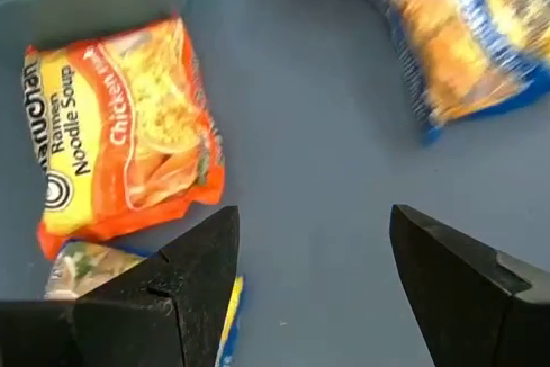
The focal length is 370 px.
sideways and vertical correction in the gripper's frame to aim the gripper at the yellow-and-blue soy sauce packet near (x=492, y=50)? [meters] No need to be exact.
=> It's 0.11 m to the right and 0.04 m up in the gripper's frame.
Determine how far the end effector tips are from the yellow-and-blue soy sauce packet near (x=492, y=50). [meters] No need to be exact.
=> Approximately 0.17 m.
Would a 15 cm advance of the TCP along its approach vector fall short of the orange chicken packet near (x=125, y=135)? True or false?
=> false
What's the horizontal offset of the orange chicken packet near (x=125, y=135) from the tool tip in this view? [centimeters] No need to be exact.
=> 11 cm to the left or so.
